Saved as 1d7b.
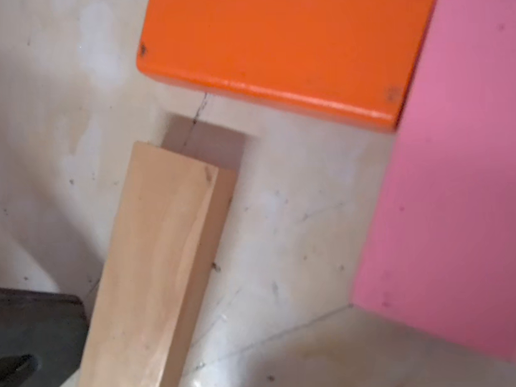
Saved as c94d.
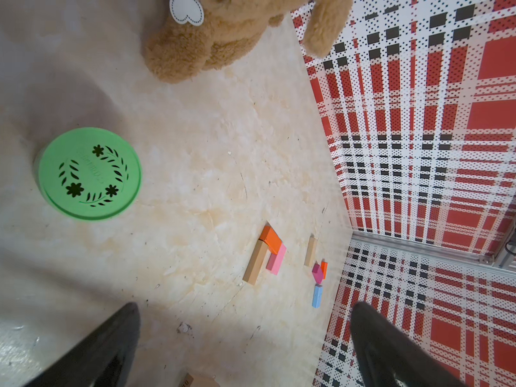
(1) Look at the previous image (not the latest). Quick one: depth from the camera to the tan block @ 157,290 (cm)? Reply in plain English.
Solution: It's about 9.9 centimetres away.
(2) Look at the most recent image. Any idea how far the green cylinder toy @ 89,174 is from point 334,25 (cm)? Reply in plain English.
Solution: About 23.5 centimetres apart.
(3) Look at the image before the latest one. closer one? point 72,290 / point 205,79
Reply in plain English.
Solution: Closer: point 205,79
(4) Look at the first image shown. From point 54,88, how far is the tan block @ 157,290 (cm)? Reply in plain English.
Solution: It comes to 7.1 centimetres.
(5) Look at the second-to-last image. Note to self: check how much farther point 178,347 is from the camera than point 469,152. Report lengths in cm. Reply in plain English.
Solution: Approximately 2.3 centimetres.
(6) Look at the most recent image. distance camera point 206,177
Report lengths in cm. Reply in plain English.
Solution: It's 30.8 centimetres away.
